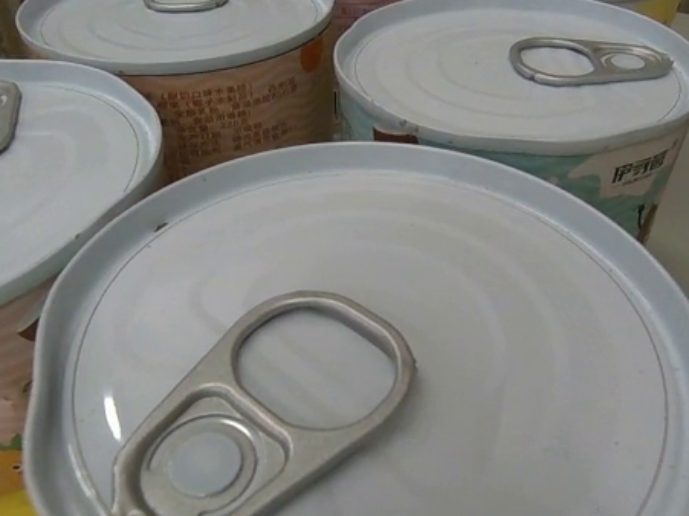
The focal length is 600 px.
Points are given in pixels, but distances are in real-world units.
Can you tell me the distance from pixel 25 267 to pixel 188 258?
0.067 ft

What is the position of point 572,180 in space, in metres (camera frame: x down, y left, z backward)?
(-0.013, -0.039, -0.101)

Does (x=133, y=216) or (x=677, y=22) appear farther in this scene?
(x=677, y=22)

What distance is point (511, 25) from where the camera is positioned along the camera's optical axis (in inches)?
5.45

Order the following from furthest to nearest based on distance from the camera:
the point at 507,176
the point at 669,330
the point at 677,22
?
the point at 677,22, the point at 507,176, the point at 669,330

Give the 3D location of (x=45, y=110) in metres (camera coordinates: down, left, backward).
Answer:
(-0.027, 0.055, -0.109)

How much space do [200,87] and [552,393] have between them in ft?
0.313

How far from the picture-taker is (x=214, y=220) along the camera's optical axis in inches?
3.24

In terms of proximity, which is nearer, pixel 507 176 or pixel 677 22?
pixel 507 176

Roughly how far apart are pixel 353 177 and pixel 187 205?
0.025 m

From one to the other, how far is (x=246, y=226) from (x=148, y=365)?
0.081 ft

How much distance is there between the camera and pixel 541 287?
0.072 meters

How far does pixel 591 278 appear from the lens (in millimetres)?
72

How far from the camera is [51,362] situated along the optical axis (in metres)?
0.064

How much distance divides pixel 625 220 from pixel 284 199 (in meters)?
0.068

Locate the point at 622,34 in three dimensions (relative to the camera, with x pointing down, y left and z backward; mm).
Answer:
(-50, -63, -133)

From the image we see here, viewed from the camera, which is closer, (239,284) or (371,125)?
(239,284)

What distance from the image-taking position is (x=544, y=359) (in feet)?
0.208

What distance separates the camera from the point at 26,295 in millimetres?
76

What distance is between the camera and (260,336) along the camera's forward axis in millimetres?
66

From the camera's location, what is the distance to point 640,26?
13.2 cm

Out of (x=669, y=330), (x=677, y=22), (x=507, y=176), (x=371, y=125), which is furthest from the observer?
(x=677, y=22)

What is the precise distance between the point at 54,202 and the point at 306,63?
6.9 centimetres
